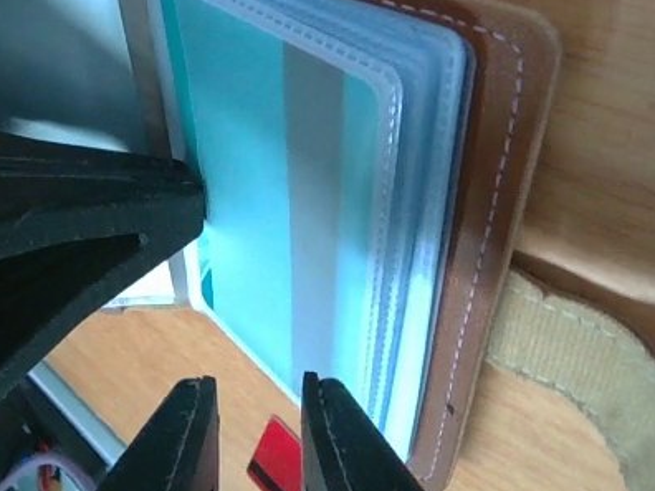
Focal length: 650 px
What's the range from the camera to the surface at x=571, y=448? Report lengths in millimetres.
119 mm
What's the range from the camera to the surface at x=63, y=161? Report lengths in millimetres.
120 mm
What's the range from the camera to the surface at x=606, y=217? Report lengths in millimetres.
90 mm
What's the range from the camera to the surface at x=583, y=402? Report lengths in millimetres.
107 mm
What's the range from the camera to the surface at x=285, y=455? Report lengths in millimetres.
206 mm
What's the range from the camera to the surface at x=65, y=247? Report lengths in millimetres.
134 mm
